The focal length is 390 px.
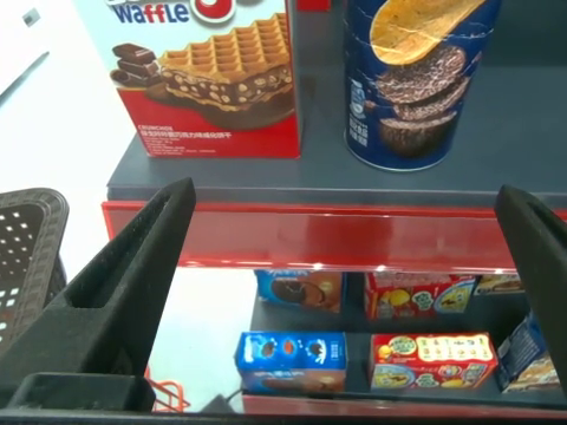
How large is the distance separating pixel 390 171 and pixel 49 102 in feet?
5.42

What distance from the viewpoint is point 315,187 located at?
218 millimetres

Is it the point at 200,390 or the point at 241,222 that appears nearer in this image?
the point at 241,222

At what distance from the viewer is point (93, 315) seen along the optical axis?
7.9 centimetres

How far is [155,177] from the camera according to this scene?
0.23 m

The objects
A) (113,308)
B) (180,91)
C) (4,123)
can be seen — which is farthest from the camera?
(4,123)

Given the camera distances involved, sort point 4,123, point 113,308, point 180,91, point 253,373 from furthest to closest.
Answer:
point 4,123 → point 253,373 → point 180,91 → point 113,308

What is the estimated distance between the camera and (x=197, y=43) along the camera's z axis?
18.8cm

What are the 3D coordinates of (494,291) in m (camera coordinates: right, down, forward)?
(0.328, 0.122, 0.570)

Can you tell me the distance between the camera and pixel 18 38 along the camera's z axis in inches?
67.90

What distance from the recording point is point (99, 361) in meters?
0.07

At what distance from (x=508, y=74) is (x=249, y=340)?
1.308ft

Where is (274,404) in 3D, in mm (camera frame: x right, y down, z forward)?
(-11, 260, 518)

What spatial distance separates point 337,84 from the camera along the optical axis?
28.4 centimetres

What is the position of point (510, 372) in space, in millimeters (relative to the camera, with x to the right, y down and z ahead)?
(289, 204, 461)

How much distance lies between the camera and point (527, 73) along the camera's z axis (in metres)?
0.27

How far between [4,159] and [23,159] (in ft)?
0.21

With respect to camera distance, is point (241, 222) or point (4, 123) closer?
point (241, 222)

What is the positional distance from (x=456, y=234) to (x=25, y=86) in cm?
185.8

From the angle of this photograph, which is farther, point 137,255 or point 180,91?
point 180,91

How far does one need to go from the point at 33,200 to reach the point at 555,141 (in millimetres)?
378

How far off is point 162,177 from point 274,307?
403mm

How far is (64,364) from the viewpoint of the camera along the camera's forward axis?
0.07 metres
